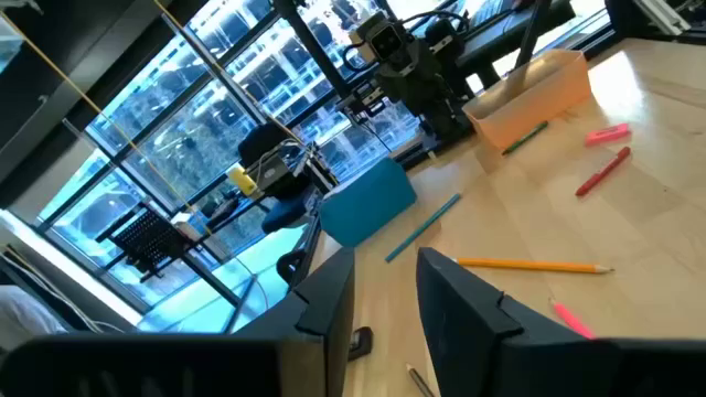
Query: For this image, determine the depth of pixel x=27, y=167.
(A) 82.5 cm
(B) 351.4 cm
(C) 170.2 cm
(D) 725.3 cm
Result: B
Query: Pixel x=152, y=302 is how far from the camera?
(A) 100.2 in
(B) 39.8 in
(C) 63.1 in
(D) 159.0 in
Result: D
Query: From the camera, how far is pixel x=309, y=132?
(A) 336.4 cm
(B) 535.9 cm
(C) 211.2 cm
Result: A
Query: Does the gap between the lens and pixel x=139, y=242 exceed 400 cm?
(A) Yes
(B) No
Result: B
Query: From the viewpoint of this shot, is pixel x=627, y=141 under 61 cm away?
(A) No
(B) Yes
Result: B
